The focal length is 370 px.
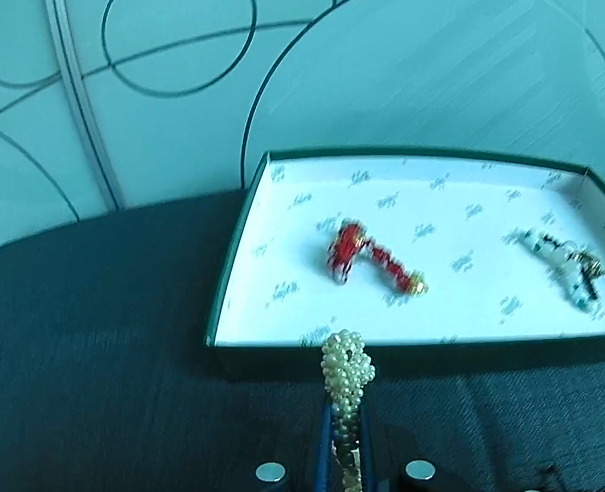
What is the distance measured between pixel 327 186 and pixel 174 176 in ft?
0.56

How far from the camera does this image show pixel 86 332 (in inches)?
9.17

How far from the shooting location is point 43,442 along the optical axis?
6.57 inches

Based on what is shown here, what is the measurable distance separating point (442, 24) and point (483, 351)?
0.29 meters

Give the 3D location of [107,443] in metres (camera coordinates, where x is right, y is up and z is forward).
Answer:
(-0.117, -0.106, 0.167)

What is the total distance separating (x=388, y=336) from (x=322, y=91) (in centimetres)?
23.8

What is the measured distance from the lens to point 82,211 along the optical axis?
398mm

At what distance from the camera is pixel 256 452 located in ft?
0.52

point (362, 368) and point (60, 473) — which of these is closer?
point (362, 368)

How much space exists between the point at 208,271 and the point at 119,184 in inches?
8.05

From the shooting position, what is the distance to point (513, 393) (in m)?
0.16

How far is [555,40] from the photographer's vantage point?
0.881 ft

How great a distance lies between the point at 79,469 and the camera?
0.15 metres

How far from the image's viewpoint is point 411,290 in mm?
222

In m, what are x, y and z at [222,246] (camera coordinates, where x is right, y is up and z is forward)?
(-0.063, 0.001, 0.286)

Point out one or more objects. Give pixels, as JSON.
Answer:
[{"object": "pearl bead strand", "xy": [349, 368]}]

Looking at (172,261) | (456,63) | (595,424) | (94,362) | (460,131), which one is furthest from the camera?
(460,131)

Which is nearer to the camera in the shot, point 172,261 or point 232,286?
point 232,286
